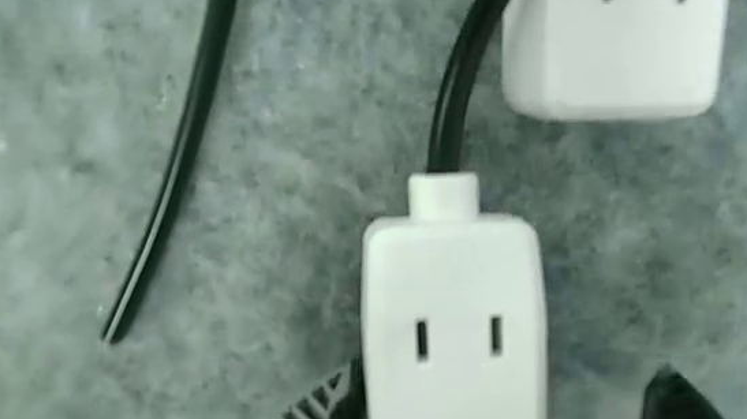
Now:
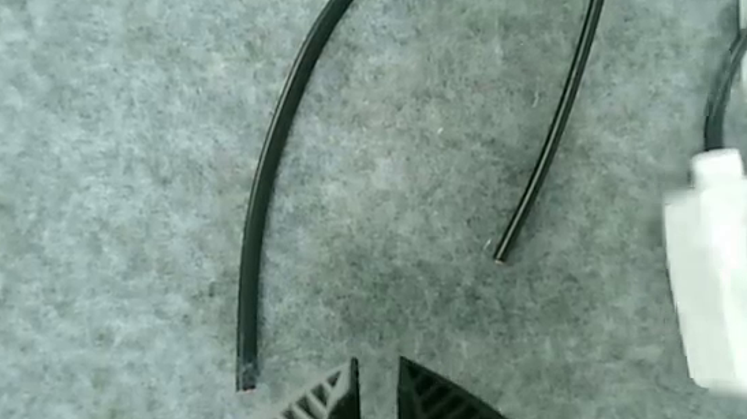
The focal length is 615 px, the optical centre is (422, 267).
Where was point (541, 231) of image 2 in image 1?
[185, 291]
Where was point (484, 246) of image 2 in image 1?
[95, 312]
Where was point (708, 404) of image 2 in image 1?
out of view
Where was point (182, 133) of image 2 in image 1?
out of view
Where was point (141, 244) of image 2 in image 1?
out of view
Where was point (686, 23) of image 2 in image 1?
out of view
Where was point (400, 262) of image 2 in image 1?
out of view
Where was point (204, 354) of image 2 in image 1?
out of view
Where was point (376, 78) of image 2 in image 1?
out of view
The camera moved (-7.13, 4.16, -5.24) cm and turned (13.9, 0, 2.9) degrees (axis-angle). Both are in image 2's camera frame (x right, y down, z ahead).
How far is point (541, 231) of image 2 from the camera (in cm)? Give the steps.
Same point in image 1: (185, 291)
Lens distortion: small
With the camera's turn undone = (185, 291) rotated by (-13.9, 0, -2.9) degrees = (180, 458)
Shift in x = 180 - 541 = -361 px
Pixels from centre = 180 - 422 = -242 px
Depth = (focal length * move right - pixels from centre * move ahead) / shift = (615 * (-7.13) - (-242) * (-5.24)) / (-361) = (-4384.95 - 1268.08) / (-361) = -5653.03 / (-361) = 15.7 cm
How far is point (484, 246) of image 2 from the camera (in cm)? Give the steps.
Same point in image 1: (95, 312)
Lens distortion: small
With the camera's turn undone = (95, 312) rotated by (-13.9, 0, -2.9) degrees = (85, 486)
Shift in x = 85 - 484 = -399 px
Pixels from centre = 85 - 422 = -337 px
Depth = (focal length * move right - pixels from centre * move ahead) / shift = (615 * (-7.13) - (-337) * (-5.24)) / (-399) = (-4384.95 - 1765.88) / (-399) = -6150.83 / (-399) = 15.4 cm
